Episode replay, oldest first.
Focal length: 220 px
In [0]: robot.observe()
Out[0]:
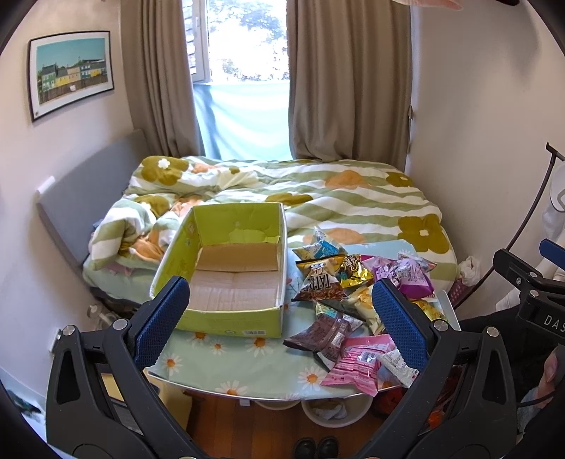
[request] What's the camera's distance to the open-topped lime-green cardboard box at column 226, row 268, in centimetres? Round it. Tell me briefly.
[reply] The depth is 52 cm.
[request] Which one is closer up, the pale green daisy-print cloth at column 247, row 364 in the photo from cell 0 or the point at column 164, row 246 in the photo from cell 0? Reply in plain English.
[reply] The pale green daisy-print cloth at column 247, row 364 in the photo from cell 0, by the look of it.
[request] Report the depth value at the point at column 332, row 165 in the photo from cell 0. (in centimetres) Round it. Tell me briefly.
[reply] Approximately 129 cm.
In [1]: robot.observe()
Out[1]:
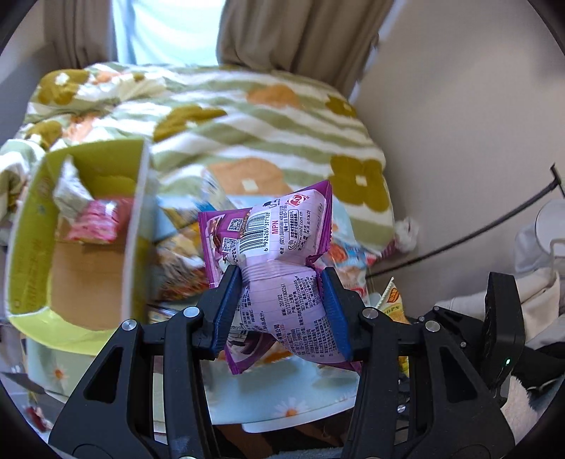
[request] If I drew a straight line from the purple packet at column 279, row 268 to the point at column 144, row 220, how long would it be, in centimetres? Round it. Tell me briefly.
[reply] About 22 cm, straight-line.
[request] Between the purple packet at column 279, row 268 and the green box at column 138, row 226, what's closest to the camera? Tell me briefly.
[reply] The purple packet is closer to the camera.
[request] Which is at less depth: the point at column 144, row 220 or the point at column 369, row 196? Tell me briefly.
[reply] The point at column 144, row 220 is the nearer one.
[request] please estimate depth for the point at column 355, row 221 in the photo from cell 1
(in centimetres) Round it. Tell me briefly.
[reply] Approximately 69 cm.
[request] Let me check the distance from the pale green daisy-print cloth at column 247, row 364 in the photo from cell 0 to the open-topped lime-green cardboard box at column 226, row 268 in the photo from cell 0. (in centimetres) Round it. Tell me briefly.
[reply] About 25 cm, straight-line.
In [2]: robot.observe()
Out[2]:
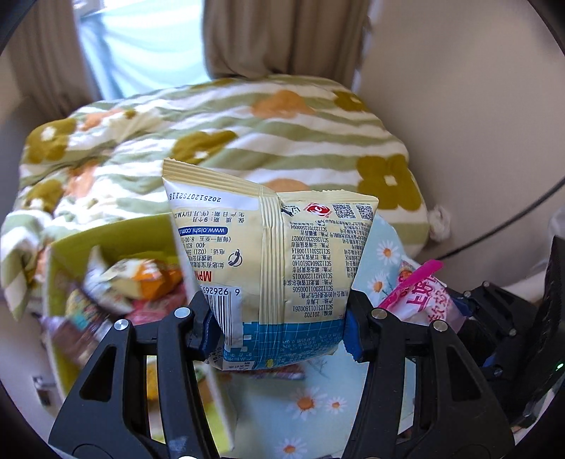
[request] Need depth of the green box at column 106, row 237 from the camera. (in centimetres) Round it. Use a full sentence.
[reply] The camera is 24 cm from the green box at column 106, row 237.
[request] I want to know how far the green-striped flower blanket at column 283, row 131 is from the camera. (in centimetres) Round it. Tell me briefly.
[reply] Somewhere near 72 cm.
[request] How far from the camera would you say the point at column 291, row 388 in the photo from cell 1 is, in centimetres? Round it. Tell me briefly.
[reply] Around 29 cm.
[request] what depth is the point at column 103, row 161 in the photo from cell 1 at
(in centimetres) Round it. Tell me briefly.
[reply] I'd say 27 cm.
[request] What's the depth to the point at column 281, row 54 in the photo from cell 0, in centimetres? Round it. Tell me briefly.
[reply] Looks like 127 cm.
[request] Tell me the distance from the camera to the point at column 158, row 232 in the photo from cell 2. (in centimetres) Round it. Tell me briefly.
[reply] Its depth is about 26 cm.
